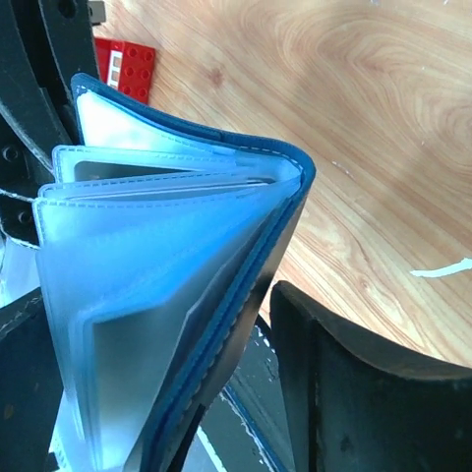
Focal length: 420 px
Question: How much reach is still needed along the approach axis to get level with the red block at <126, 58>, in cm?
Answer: 27.7 cm or so.

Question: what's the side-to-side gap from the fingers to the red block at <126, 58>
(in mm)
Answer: From here, 52 mm left.

